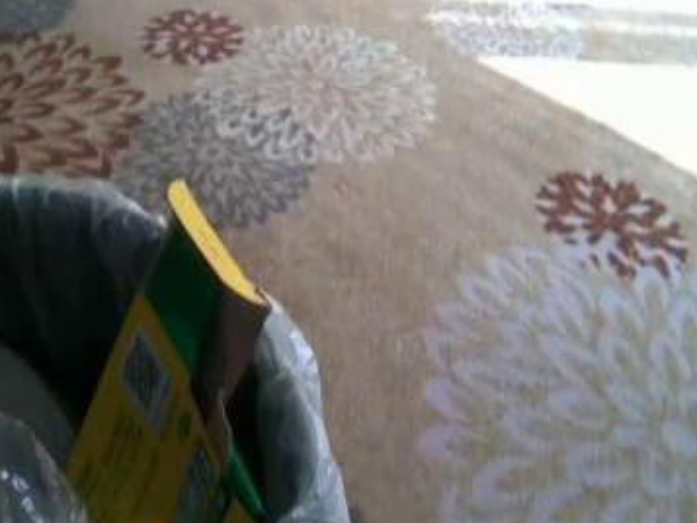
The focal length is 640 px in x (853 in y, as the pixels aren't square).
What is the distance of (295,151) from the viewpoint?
3.349 ft

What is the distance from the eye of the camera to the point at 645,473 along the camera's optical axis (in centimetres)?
68.4

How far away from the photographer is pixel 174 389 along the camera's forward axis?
17.6 centimetres

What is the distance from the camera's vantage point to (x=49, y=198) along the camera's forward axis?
0.642ft

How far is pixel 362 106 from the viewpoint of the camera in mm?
1142

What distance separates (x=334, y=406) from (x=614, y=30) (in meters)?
1.116

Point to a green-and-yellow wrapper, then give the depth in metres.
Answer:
(163, 404), 0.179 metres

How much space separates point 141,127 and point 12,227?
2.864 feet

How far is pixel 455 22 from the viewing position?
1435 millimetres

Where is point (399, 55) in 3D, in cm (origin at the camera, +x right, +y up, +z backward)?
(9.5, 30.3, -129.6)

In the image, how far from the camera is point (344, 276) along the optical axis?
83.5 cm

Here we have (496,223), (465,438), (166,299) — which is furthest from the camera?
(496,223)

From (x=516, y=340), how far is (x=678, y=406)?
7.10 inches

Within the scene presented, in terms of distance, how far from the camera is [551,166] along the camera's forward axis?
42.23 inches

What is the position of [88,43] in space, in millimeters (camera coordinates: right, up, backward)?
(-502, 316, -1201)

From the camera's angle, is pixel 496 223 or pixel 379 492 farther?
pixel 496 223

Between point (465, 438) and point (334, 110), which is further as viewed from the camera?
point (334, 110)

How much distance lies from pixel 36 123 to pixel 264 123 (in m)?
0.372
